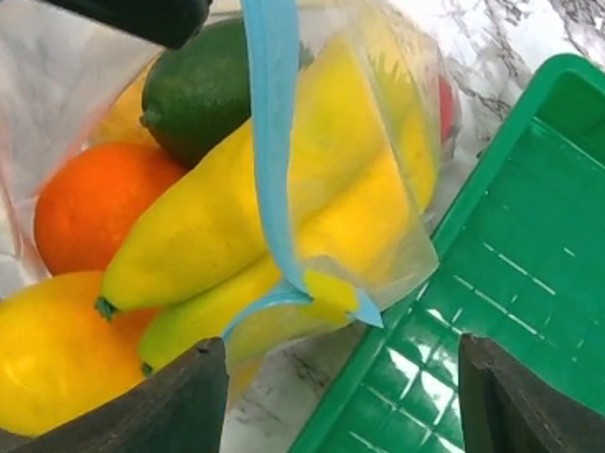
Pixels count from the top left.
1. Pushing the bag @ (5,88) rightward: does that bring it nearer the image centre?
yes
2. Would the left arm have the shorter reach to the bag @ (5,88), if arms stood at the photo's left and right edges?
yes
